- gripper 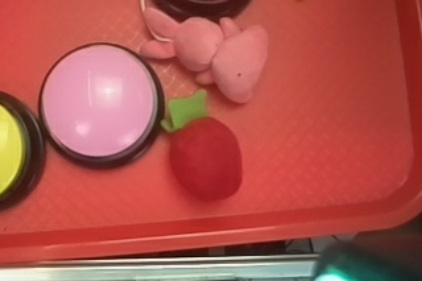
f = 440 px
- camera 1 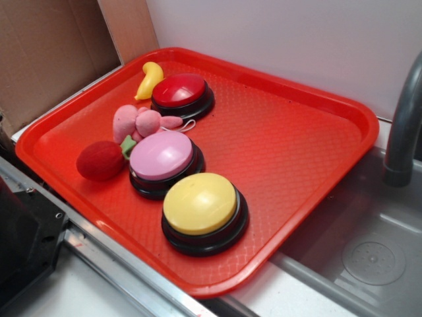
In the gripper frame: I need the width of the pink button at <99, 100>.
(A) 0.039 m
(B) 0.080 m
B
